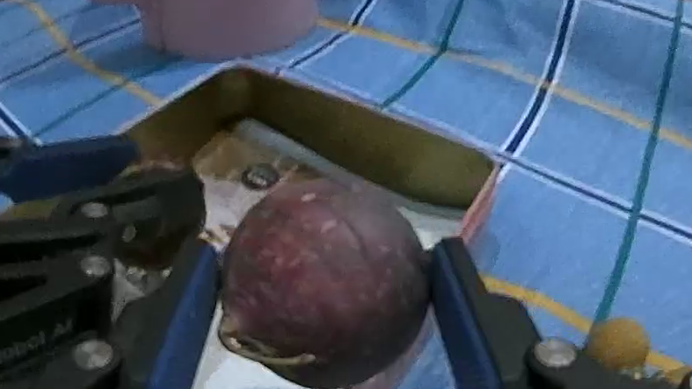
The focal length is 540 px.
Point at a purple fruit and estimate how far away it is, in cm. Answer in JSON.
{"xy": [328, 293], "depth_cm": 9.8}
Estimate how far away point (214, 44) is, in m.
0.370
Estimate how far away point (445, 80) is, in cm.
34.0
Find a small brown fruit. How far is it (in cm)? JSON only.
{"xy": [620, 342], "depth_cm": 16.0}
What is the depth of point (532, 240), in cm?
22.7
